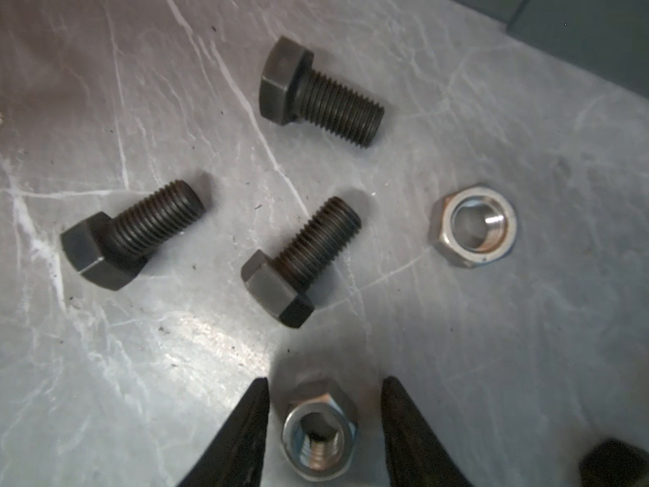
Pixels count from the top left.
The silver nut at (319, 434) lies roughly 17 millimetres from the fingertips.
